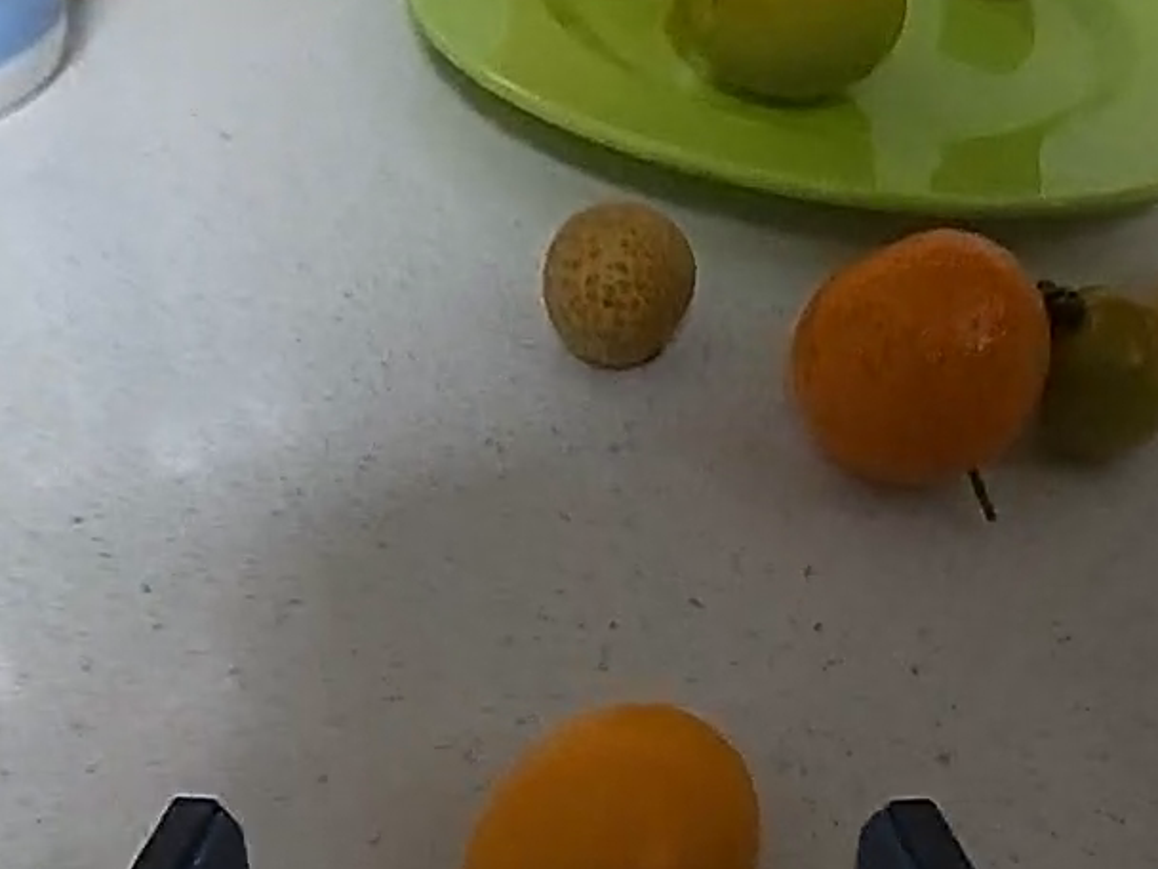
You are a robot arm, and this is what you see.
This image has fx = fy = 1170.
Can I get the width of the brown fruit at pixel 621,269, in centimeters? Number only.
2.6
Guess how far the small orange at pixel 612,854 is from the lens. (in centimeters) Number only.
12.0
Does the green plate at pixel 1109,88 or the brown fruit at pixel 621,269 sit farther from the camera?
green plate
